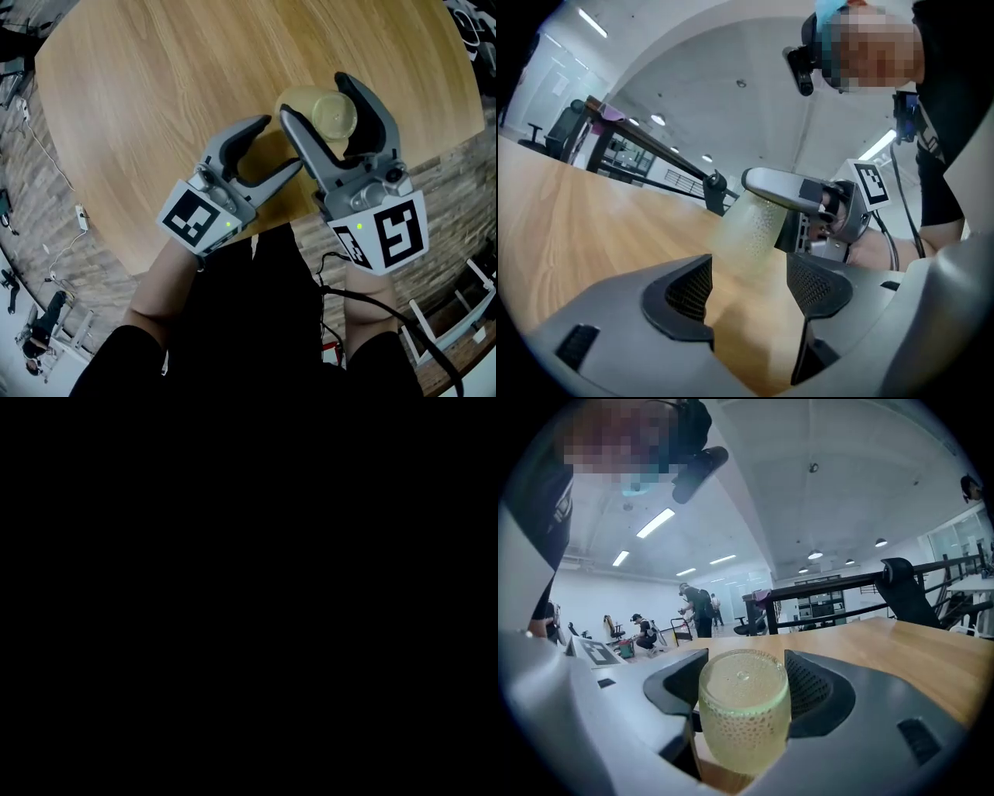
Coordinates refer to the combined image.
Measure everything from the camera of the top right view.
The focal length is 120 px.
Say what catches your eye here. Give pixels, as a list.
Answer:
- cup [747,232]

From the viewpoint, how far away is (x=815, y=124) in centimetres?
245.4

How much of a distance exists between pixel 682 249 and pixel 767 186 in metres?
0.23

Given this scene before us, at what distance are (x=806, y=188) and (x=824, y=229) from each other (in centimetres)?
6.6

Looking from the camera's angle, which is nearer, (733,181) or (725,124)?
(725,124)

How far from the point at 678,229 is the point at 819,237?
33.9 centimetres

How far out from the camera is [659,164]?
629.8cm

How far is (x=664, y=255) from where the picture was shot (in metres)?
0.17

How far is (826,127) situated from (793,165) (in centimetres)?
277.0

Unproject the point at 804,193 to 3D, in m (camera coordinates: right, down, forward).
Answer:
(0.053, -0.004, 0.105)

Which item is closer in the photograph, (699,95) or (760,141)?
(699,95)

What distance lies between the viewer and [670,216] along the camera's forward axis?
36.2 centimetres

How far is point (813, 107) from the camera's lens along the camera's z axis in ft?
6.61

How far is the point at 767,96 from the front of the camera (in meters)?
2.35

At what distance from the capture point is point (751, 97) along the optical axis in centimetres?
255.3

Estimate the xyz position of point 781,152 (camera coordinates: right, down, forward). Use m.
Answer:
(1.360, -1.852, 4.612)

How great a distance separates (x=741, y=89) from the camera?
2.39m

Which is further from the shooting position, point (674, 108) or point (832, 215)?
point (674, 108)
